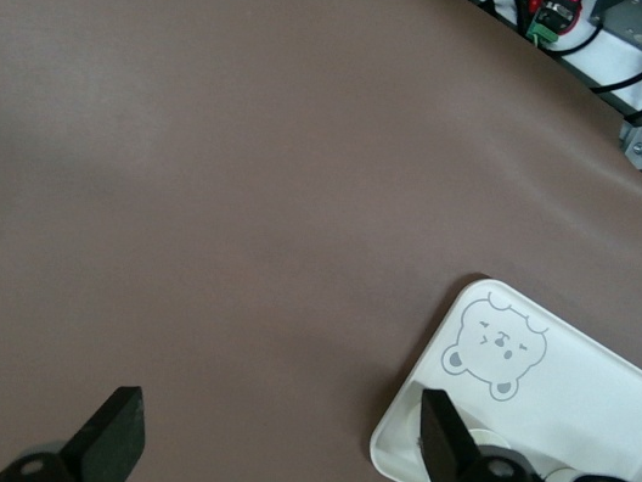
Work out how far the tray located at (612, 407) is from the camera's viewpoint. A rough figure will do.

50 cm

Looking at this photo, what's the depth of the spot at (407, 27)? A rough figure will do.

42 cm

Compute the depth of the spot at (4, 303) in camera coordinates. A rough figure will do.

40 cm

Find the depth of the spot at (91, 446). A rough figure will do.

12 cm

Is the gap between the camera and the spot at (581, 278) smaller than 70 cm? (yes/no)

yes

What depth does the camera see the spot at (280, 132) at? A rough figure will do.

42 cm

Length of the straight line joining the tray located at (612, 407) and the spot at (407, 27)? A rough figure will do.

44 cm

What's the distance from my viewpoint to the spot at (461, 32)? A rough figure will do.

43 cm

